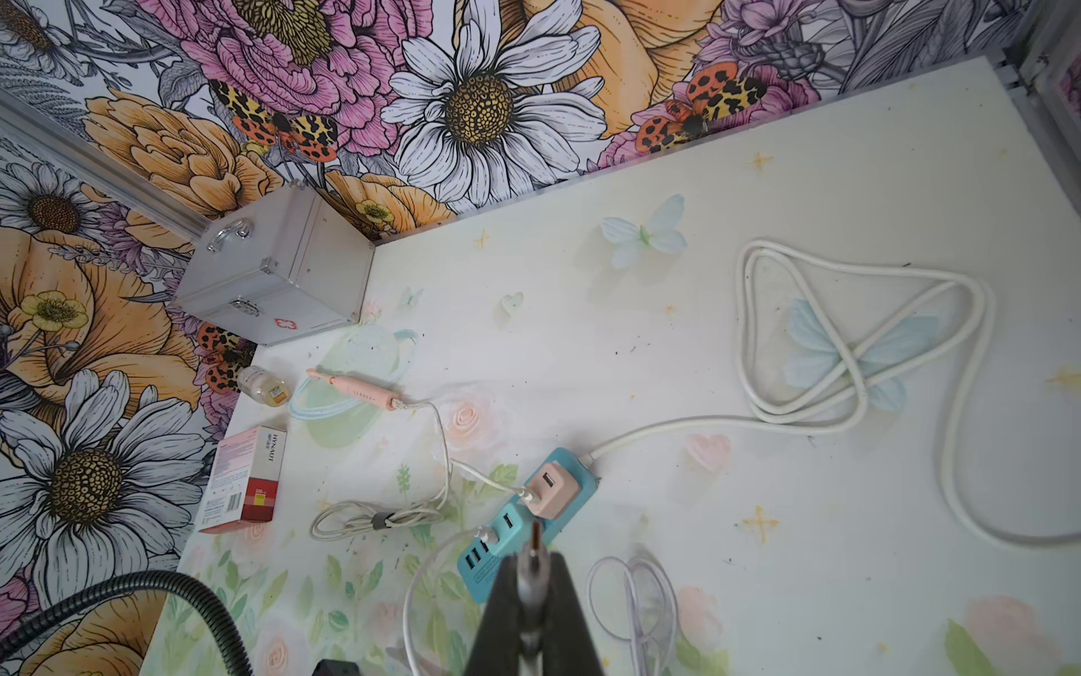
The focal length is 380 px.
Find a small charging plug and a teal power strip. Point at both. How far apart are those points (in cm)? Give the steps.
Small charging plug: pixel (553, 484), depth ≈ 32.6 cm
Teal power strip: pixel (478, 561), depth ≈ 38.0 cm
Difference in the image plane ≈ 11.4 cm
Depth difference = 38.0 − 32.6 = 5.4 cm
Distance = √(difference in the image plane² + depth difference²) = √(11.4² + 5.4²) = 12.6 cm
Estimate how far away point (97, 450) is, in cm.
59.4
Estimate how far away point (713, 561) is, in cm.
32.3
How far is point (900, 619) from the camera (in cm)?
26.6
